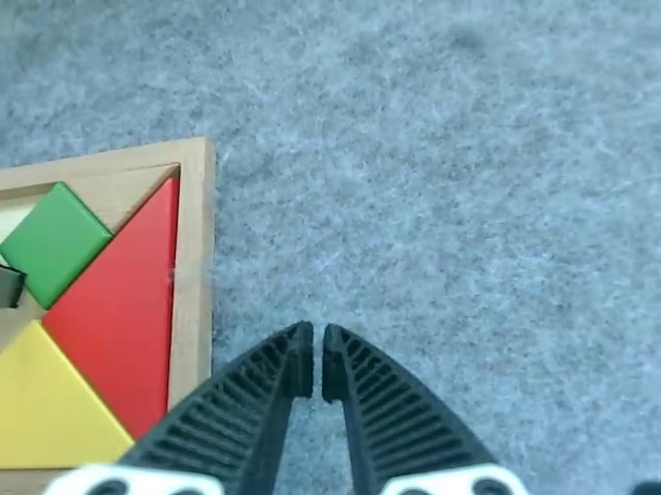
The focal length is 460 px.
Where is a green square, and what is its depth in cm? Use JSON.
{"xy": [52, 246], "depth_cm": 17.0}
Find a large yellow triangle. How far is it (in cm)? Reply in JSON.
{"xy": [56, 425], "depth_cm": 15.1}
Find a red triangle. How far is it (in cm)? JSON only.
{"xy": [111, 322], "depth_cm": 15.7}
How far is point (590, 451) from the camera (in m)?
0.129
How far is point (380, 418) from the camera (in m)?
0.094
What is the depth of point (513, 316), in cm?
14.2
